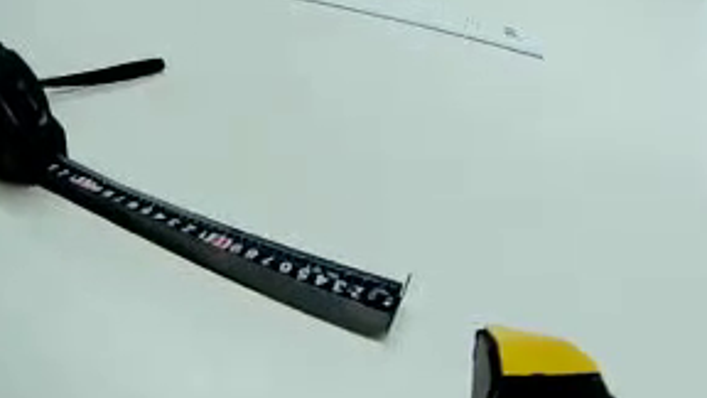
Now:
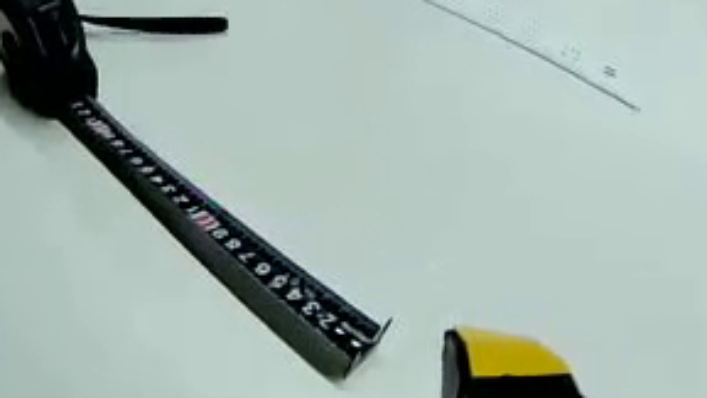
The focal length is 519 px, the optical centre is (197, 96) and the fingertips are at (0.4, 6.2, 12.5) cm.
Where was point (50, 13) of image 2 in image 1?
[15, 83]
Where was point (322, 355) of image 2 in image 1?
[360, 320]
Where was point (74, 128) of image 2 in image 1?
[58, 189]
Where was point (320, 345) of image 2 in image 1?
[356, 312]
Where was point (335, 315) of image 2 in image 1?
[361, 286]
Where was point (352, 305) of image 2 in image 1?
[373, 274]
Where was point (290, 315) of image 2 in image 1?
[323, 296]
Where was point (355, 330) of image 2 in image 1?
[384, 292]
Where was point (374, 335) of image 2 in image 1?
[398, 292]
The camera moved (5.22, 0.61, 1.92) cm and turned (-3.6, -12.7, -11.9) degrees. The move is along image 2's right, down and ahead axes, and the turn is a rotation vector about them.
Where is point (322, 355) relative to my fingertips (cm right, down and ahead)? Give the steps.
In image 1: (360, 320)
Lens distortion: large, but it has little effect on this depth
With the camera's turn undone = (360, 320) rotated by (3.6, 12.7, 11.9) degrees = (438, 343)
Disparity in x = 438 − 322 = 116 px
Pixels from centre = 438 − 197 = 241 px
Depth = (focal length × move right − pixels from centre × move ahead) / disparity = (519 × 5.22 − 241 × 1.92) / 116 = (2709.18 − 462.72) / 116 = 2246.46 / 116 = 19.4 cm
Right of the camera ≈ 5.2 cm
Down from the camera ≈ 10.9 cm
Offset = (right, down, depth) − fingertips = (5.2, 10.9, 19.4) − (0.4, 6.2, 12.5) = (4.8, 4.7, 6.9) cm
Between the fingers? no
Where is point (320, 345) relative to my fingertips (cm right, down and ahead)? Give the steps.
In image 1: (356, 312)
Lens distortion: large, but it has little effect on this depth
With the camera's turn undone = (356, 312) rotated by (3.6, 12.7, 11.9) degrees = (436, 334)
Disparity in x = 436 − 320 = 116 px
Pixels from centre = 436 − 197 = 239 px
Depth = (focal length × move right − pixels from centre × move ahead) / disparity = (519 × 5.22 − 239 × 1.92) / 116 = (2709.18 − 458.88) / 116 = 2250.3 / 116 = 19.4 cm
Right of the camera ≈ 5.1 cm
Down from the camera ≈ 10.4 cm
Offset = (right, down, depth) − fingertips = (5.1, 10.4, 19.4) − (0.4, 6.2, 12.5) = (4.7, 4.2, 6.9) cm
Between the fingers? no
